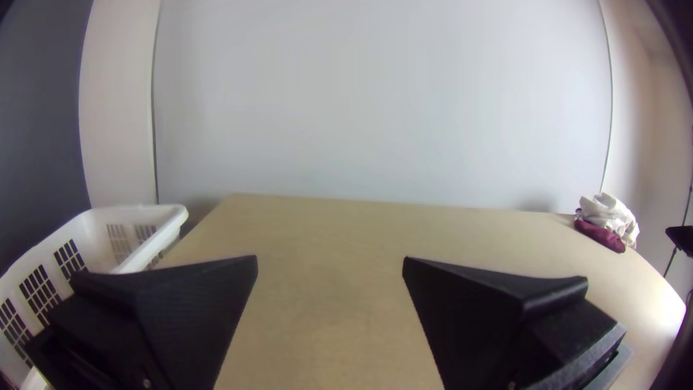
(1) Camera-to-point (234, 302) range? Round it.
Solution: Around 8 cm.
(2) How far does the camera sit from point (288, 36)? Round it.
Solution: Roughly 54 cm from the viewpoint.
(3) How far back from the lens is point (127, 118)? Round it.
Solution: Depth: 63 cm.
(4) Let me know the depth of point (271, 33). Round it.
Solution: Looks like 53 cm.
(5) Looking at this photo, what's the depth of point (226, 219)? Round it.
Solution: Its depth is about 41 cm.
(6) What's the camera depth reading for point (362, 187)? Round it.
Solution: 68 cm.
(7) distance camera point (297, 199)
Round it.
Solution: Somewhere near 52 cm.
(8) What's the as-the-crow-flies distance from point (297, 199) to point (226, 219)? Round it.
Solution: My estimate is 16 cm.
